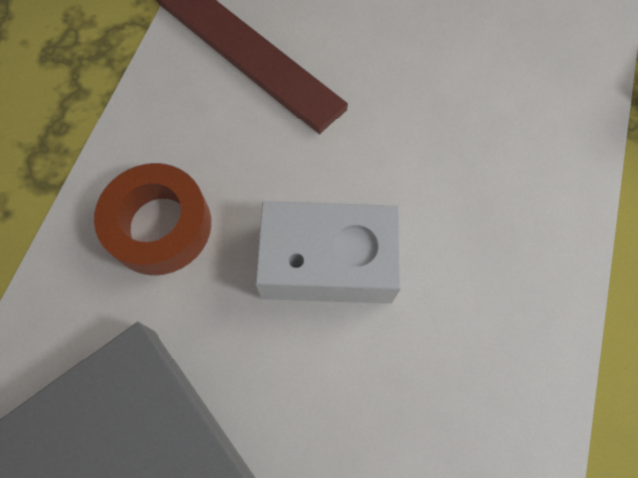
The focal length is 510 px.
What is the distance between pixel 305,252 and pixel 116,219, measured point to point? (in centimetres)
10 cm
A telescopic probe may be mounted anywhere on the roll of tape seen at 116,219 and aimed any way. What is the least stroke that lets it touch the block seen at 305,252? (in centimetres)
3 cm
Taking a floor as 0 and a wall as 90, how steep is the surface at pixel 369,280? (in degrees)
0°
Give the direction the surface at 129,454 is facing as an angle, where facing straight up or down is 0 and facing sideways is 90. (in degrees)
0°
